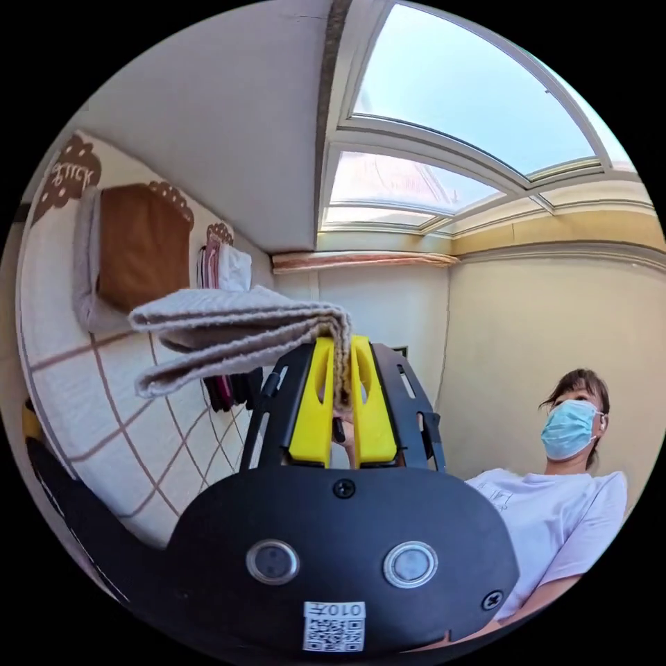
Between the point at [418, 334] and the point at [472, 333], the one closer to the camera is the point at [472, 333].
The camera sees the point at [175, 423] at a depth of 0.4 m.
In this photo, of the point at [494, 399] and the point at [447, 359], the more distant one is the point at [447, 359].
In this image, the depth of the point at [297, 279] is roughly 2.2 m.
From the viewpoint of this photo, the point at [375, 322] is 2.4 m away.
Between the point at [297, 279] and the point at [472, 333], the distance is 2.3 m.
